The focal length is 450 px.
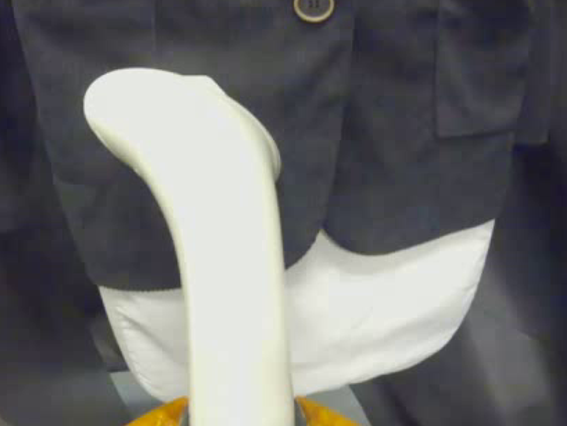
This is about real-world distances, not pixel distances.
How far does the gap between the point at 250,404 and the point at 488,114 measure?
26.8 cm

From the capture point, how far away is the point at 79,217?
254 mm

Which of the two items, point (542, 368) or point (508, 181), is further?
point (542, 368)

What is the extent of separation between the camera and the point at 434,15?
240 millimetres

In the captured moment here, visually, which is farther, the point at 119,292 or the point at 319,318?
the point at 319,318

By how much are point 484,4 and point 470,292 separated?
27.2 cm

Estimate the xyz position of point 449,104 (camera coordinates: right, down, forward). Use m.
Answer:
(0.109, -0.081, 0.270)

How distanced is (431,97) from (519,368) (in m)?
0.726

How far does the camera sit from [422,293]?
349mm

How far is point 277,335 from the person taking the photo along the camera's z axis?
123mm

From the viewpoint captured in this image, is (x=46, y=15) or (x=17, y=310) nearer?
(x=46, y=15)

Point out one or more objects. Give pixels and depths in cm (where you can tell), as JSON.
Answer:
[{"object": "garment steamer", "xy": [219, 274]}, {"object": "white mannequin torso", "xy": [379, 308], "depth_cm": 34.4}]

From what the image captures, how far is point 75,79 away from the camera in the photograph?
0.206m

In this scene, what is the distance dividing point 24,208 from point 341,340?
10.63 inches

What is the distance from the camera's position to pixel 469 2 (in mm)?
240

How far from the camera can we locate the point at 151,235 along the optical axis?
0.864ft

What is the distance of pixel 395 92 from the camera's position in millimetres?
258

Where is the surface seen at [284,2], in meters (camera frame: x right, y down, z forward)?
(0.003, -0.127, 0.210)
